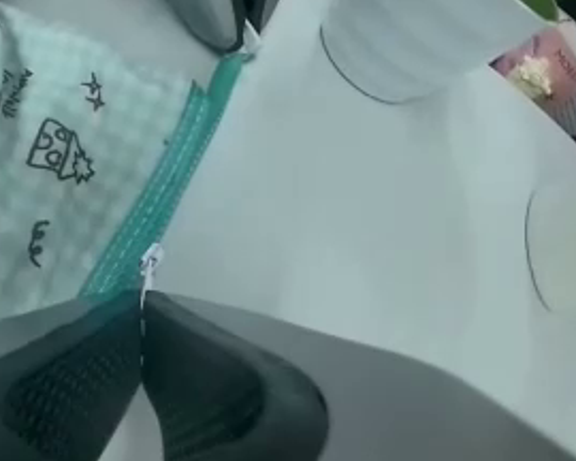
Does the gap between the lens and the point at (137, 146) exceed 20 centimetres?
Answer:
no
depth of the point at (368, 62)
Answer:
16.6 centimetres
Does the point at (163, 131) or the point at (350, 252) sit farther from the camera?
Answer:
the point at (350, 252)
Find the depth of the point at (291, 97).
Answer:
16.6 centimetres
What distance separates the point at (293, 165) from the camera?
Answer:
15.9 centimetres
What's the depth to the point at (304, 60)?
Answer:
17.5 centimetres
